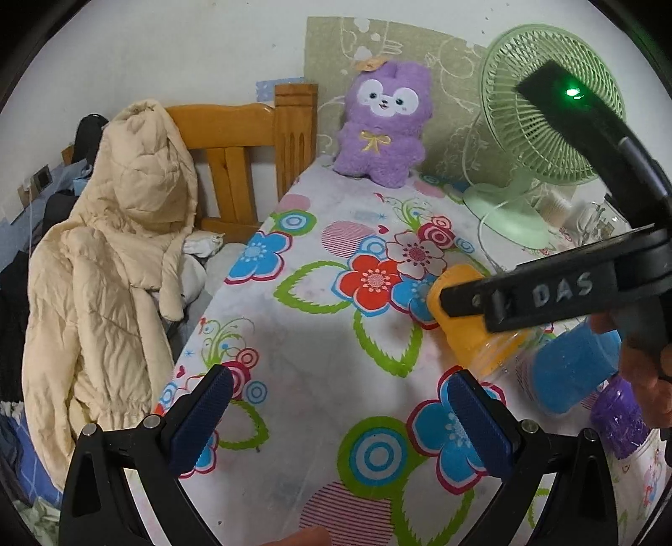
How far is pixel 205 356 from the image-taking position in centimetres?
17.3

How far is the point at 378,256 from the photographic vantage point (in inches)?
10.29

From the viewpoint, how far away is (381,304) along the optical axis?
0.221m

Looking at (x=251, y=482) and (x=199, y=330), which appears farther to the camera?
(x=199, y=330)

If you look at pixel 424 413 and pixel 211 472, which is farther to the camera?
pixel 424 413

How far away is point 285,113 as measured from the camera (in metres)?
0.355

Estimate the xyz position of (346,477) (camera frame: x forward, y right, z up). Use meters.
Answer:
(0.129, 0.005, -0.113)

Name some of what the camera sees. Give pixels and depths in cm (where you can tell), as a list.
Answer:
- green fan (542, 127)
- purple plush toy (384, 122): 30.6 cm
- beige jacket (108, 252)
- blue cup (573, 369)
- purple cup (619, 416)

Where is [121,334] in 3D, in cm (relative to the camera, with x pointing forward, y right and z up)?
(21.2, -24.6, -4.7)

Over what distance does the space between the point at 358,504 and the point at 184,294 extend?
397mm

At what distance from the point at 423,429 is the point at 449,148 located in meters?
0.460

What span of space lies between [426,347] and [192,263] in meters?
0.449

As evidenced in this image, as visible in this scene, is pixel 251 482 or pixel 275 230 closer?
pixel 251 482

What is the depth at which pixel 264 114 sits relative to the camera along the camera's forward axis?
0.364 metres

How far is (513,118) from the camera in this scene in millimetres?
186

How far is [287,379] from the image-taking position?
171mm

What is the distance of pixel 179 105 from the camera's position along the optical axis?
36.0 centimetres

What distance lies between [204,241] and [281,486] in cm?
48.8
